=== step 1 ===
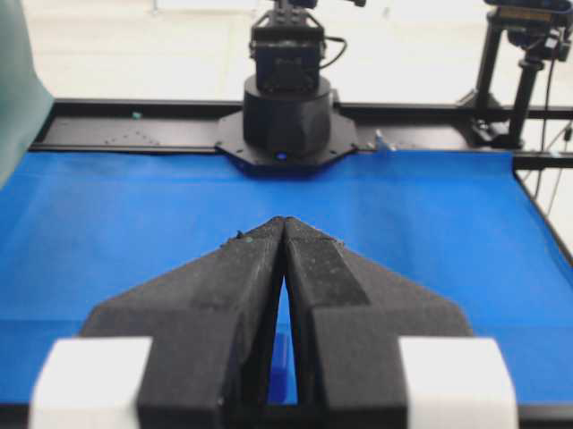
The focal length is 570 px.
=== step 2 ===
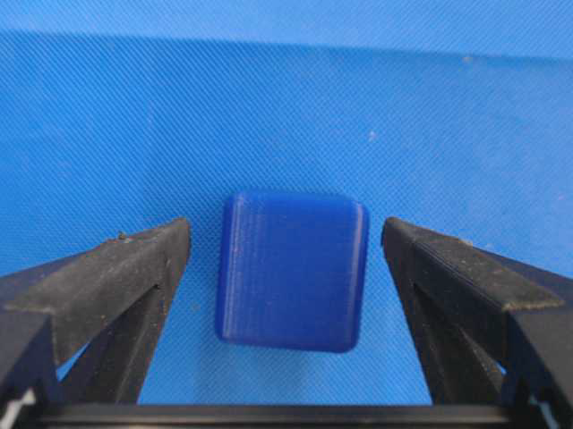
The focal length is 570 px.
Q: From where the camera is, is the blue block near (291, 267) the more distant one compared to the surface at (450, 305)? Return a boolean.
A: True
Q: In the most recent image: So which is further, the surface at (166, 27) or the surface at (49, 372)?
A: The surface at (166, 27)
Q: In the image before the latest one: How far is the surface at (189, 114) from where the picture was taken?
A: 91.8 centimetres
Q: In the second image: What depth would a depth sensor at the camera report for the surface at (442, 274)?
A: 11.9 centimetres
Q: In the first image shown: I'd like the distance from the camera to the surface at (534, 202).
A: 69.7 centimetres
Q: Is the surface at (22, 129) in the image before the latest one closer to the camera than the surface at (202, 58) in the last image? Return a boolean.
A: False
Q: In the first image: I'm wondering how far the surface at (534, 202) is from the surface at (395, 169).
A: 17.4 centimetres
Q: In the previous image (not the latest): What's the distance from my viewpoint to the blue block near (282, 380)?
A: 43.5 centimetres
